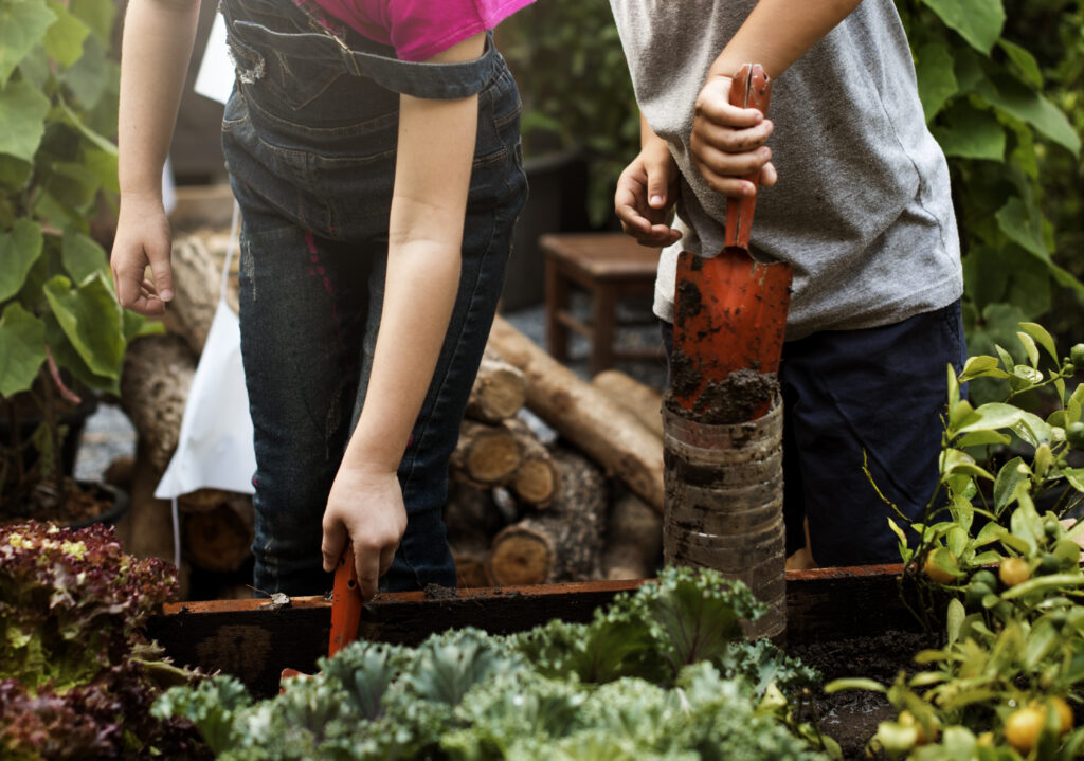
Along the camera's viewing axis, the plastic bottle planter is 1.12 m out.
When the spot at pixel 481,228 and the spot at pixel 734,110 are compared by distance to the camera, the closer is the spot at pixel 734,110.
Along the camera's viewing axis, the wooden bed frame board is 1.24 m out.
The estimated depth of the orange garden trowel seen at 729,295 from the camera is 1.14 m.
